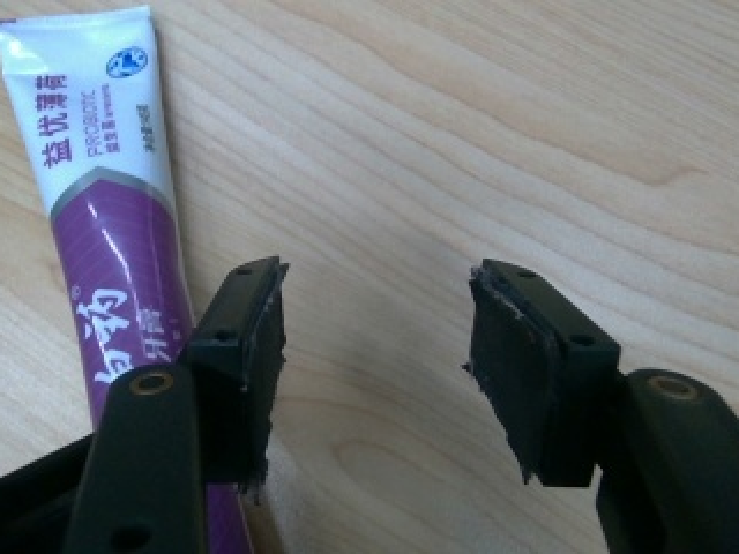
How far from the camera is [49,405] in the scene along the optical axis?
5.15 inches

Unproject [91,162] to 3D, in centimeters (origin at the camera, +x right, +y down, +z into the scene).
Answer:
(-7.3, -3.0, 12.5)

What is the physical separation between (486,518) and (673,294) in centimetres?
8.6

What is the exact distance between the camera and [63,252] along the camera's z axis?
0.388 feet

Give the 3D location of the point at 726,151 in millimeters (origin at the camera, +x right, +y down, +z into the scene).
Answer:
(114, -40, 169)

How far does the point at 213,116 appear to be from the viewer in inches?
6.12

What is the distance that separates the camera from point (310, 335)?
0.14m

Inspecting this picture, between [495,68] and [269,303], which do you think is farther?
[495,68]

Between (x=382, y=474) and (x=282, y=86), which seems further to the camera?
(x=282, y=86)

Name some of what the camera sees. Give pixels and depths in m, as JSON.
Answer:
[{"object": "tube", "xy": [102, 220], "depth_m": 0.120}]

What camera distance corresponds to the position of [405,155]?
158 mm

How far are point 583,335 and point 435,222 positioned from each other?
0.274 feet

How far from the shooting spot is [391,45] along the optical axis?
6.57 inches

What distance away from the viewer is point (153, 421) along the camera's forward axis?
0.06 meters

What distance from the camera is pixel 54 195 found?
0.400ft

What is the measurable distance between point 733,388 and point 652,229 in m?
0.05

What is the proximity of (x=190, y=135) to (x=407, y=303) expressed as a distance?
85 millimetres
